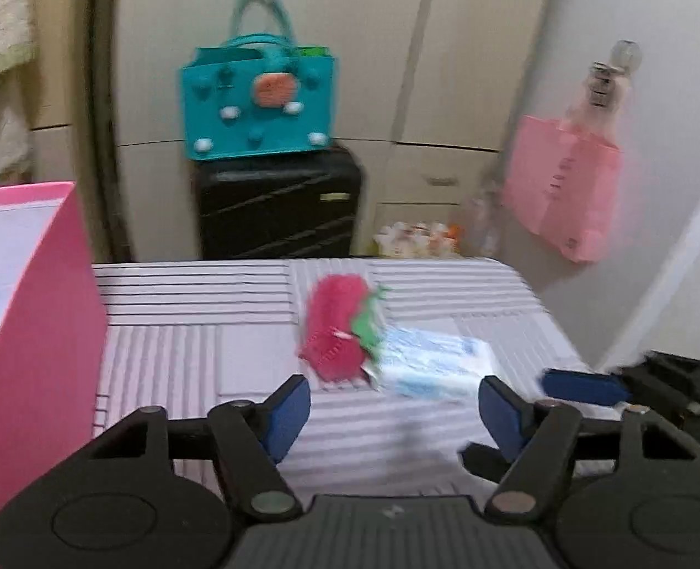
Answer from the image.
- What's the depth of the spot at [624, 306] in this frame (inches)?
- 28.1 in
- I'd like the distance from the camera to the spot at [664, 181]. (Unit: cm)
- 59.1 cm
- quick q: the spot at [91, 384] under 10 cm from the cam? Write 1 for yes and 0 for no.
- 0
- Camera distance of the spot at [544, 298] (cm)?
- 97.2 cm
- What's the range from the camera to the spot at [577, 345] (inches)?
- 33.6 in
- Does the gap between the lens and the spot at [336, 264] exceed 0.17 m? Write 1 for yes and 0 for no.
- 1
